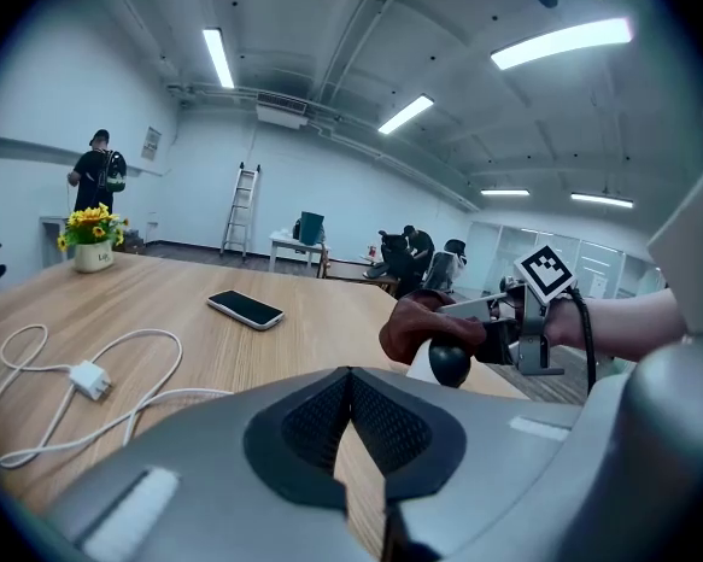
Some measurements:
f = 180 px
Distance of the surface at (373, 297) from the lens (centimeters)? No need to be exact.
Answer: That's 65 centimeters.
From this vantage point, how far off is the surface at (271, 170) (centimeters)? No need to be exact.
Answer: It's roughly 319 centimeters from the lens.
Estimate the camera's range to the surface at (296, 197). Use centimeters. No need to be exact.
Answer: Its depth is about 350 centimeters.
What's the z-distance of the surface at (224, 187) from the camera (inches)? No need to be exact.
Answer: The depth is 116 inches.
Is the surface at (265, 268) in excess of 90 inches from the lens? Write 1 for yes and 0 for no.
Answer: 1
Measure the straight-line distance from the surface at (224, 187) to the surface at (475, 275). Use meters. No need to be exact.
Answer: Best guess: 6.76 meters.
